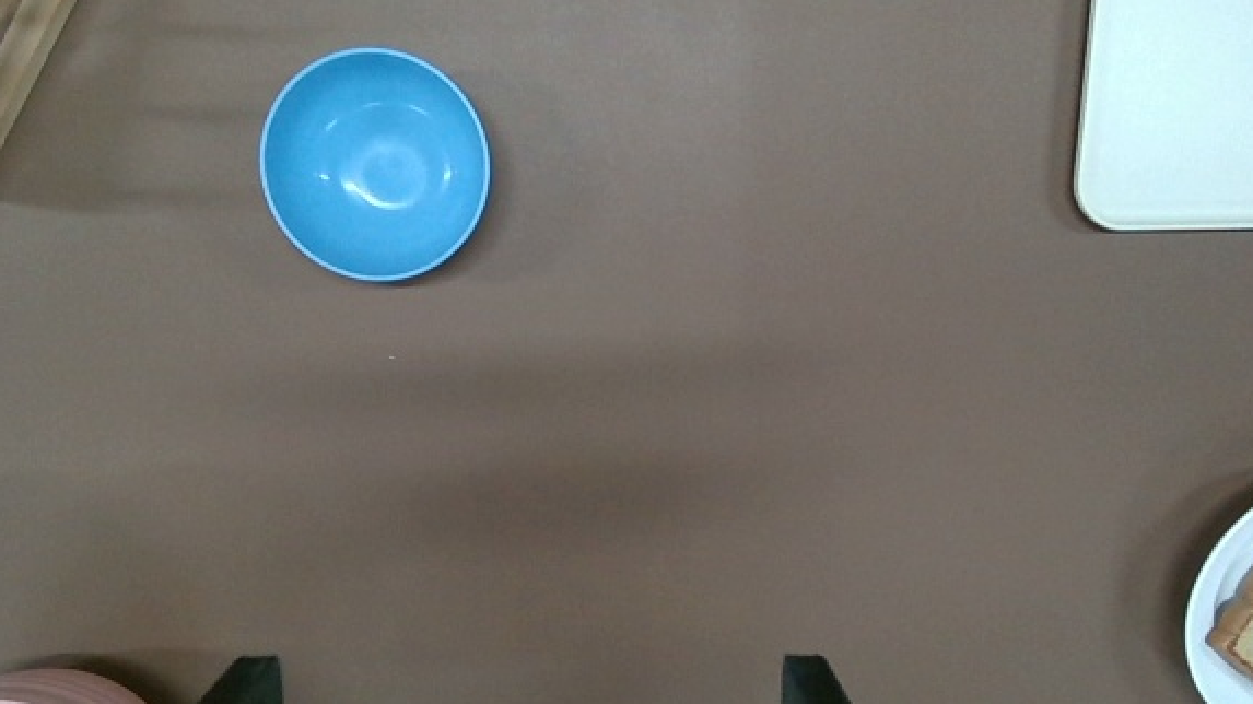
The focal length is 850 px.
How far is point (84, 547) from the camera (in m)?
0.590
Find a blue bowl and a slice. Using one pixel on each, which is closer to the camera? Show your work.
Blue bowl: pixel (375, 149), depth ≈ 53.2 cm
Slice: pixel (1245, 635), depth ≈ 59.4 cm
Comparison: 53.2 < 59.4
Closer to the camera: blue bowl
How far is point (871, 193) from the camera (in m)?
0.560
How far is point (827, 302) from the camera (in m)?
0.573
